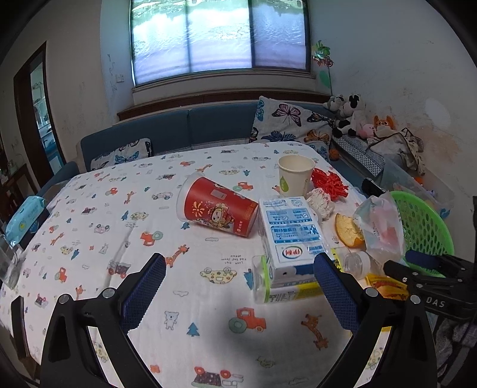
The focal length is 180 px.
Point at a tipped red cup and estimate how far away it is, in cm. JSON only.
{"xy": [217, 209], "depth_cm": 26.9}
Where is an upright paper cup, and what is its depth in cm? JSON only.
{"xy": [294, 176], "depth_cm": 30.6}
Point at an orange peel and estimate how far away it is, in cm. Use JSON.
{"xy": [347, 231], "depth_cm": 27.4}
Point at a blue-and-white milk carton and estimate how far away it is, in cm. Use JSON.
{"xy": [290, 238], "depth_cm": 18.2}
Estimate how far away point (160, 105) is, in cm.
135.6
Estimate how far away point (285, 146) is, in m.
0.599
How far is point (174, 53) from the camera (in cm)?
142.4
